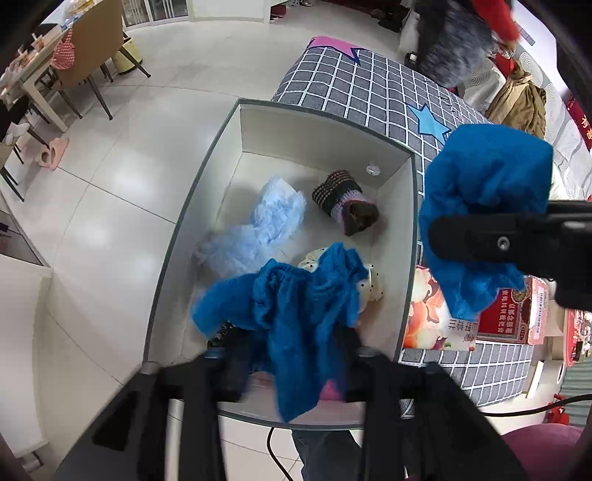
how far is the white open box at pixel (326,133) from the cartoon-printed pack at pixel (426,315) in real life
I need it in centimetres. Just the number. 23.0
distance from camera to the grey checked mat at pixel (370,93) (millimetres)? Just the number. 356
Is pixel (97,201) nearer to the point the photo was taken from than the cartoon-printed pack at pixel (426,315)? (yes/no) no
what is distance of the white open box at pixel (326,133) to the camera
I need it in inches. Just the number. 9.2
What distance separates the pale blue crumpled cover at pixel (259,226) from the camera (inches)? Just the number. 9.2
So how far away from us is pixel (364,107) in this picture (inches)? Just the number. 13.4
